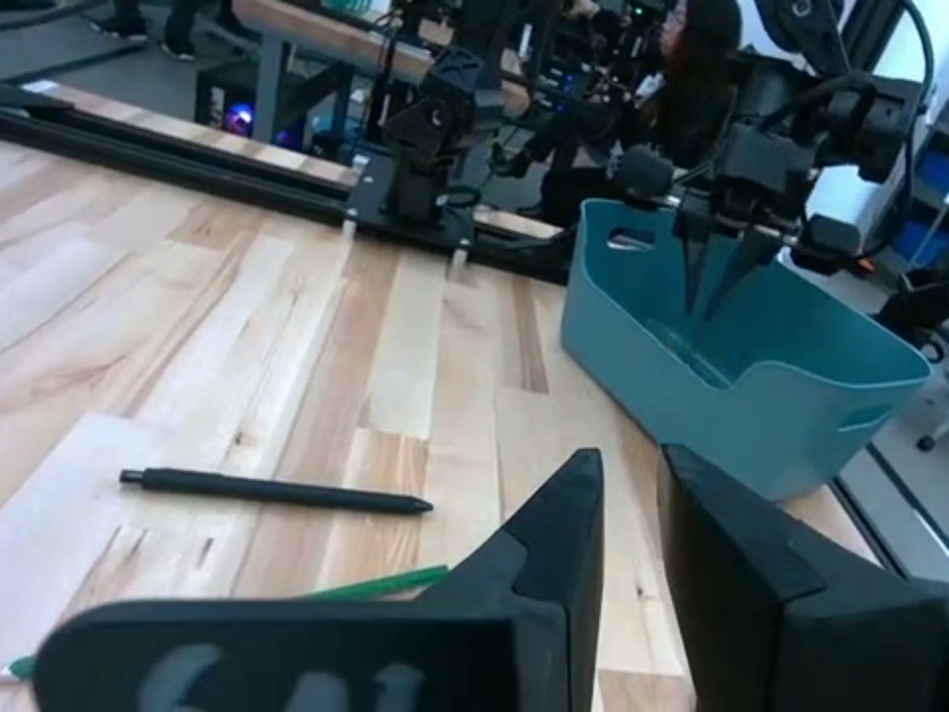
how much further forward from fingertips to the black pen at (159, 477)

around 167mm

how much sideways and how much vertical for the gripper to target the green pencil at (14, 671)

left: 200mm; down: 119mm

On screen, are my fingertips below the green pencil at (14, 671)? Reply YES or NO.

NO

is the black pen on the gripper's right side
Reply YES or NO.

NO

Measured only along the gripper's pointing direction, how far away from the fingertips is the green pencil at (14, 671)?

around 71mm

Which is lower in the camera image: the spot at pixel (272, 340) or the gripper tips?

the gripper tips

